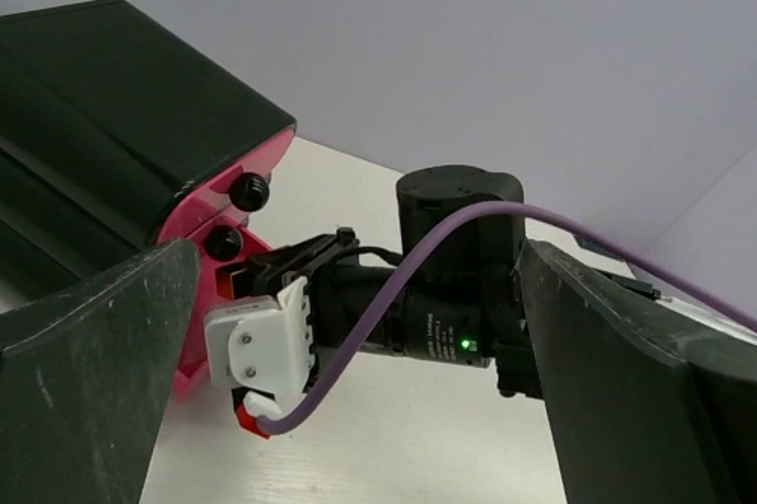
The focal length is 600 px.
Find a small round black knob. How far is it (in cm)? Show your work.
Pixel: (249, 191)
Edges: (236, 206), (264, 178)
Apparent size = sqrt((264 - 236)^2 + (206 - 178)^2) = 40 px
Real size ≈ 2.9 cm
Distance = focal length * real size / apparent size = 600 * 2.9 / 40 = 43.5 cm
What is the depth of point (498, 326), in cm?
33.0
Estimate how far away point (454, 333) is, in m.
0.34
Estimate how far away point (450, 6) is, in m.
0.75
